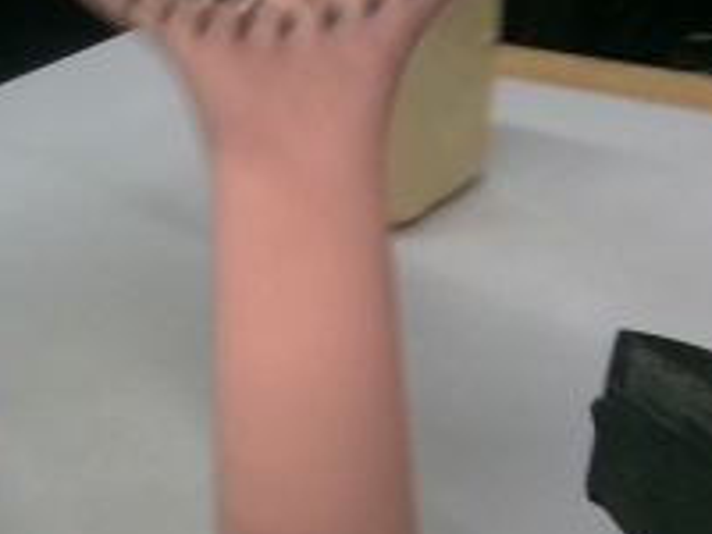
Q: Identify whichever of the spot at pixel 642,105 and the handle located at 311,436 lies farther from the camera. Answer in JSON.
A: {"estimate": "spot at pixel 642,105"}
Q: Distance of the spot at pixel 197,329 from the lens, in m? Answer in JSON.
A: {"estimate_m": 0.298}
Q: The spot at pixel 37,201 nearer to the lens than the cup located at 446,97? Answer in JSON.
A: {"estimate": false}
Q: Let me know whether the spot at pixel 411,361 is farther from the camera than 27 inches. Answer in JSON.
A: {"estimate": false}
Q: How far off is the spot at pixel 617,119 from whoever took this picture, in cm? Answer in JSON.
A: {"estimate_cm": 43.5}
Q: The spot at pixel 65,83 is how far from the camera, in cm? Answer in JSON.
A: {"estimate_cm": 54.2}
